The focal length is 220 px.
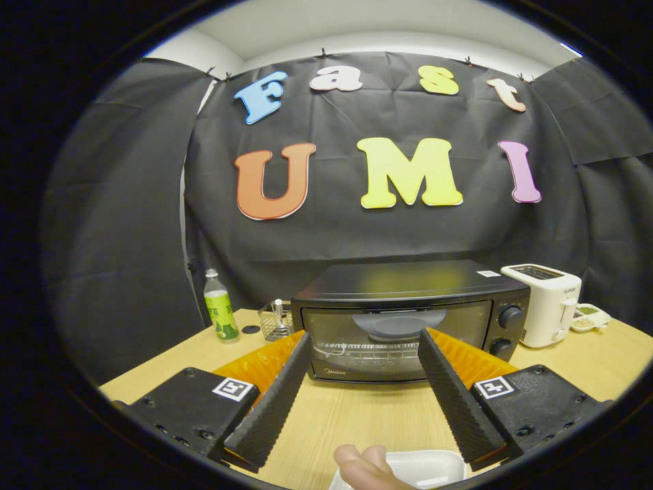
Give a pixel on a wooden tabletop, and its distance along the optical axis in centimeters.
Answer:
[360, 415], 21.2 centimeters

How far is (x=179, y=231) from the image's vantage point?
737 mm

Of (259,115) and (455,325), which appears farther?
(259,115)

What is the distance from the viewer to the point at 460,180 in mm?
616

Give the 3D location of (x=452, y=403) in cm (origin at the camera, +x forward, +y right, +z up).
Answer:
(6.0, 5.0, -8.0)

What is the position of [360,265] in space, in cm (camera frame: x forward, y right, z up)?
(46.2, 7.0, -5.0)

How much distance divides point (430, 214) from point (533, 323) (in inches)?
18.41

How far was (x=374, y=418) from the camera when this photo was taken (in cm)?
20.1

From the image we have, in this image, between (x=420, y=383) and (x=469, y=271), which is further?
(x=469, y=271)

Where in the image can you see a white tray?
(424, 466)

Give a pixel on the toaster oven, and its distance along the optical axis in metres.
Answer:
(408, 320), 0.239 metres

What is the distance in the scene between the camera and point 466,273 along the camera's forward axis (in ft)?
0.99

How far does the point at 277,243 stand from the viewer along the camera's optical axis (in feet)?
2.30

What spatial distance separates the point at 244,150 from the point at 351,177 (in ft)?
1.49

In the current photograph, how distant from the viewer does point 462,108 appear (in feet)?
2.10

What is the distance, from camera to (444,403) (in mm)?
69

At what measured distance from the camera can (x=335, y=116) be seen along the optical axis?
72.5 cm

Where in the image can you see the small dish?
(590,317)

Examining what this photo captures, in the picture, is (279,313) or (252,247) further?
(252,247)

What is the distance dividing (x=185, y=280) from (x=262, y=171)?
0.55 meters

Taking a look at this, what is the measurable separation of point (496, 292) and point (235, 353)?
50.5 centimetres
